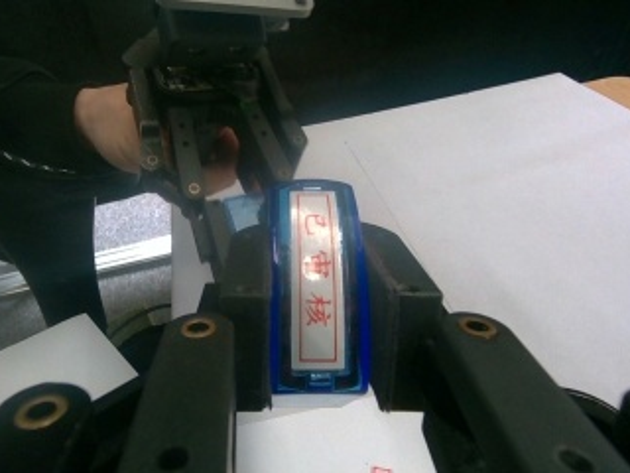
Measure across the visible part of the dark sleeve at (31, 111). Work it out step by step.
Physical size ≈ 5.9 cm
Edges: (13, 155), (48, 73)
Apparent size = √((48 − 13)² + (155 − 73)²) = 89 px
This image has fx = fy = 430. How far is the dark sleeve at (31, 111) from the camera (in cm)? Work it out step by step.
Distance = focal length × physical size ÷ apparent size = 430 × 5.9 ÷ 89 = 28.5 cm
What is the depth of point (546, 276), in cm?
31.1
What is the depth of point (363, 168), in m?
0.438
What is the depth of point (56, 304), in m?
0.450
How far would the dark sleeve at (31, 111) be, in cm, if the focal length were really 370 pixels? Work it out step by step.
Distance = focal length × physical size ÷ apparent size = 370 × 5.9 ÷ 89 = 24.5 cm
